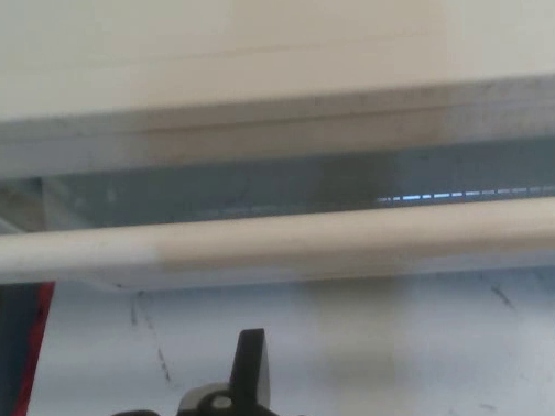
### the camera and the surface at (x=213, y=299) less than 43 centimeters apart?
No

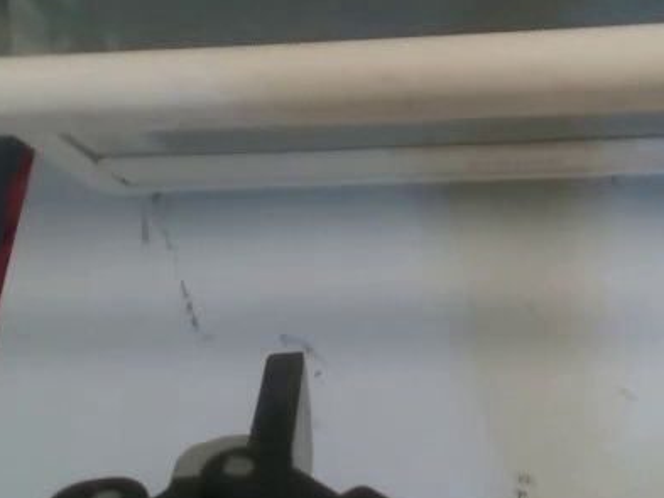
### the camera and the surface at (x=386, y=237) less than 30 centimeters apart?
No

